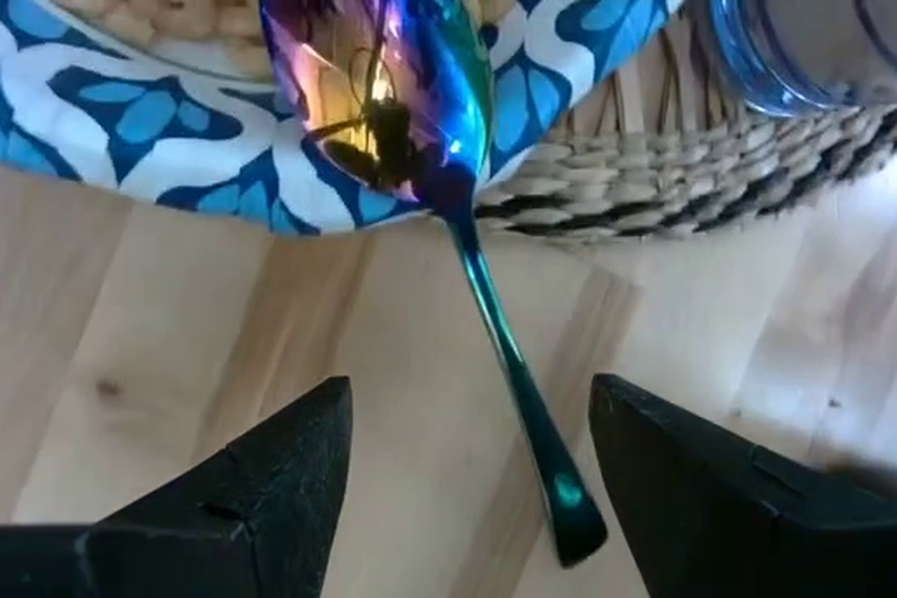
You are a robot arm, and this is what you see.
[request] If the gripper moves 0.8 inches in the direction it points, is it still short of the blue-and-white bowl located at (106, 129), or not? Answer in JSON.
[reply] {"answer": false}
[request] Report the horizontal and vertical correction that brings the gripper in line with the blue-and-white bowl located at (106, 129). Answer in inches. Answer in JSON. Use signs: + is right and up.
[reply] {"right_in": -2.7, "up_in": 2.0}
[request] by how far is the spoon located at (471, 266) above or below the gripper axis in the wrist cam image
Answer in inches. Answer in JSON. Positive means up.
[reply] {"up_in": 0.6}
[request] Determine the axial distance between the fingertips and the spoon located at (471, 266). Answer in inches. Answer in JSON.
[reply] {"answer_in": 1.7}
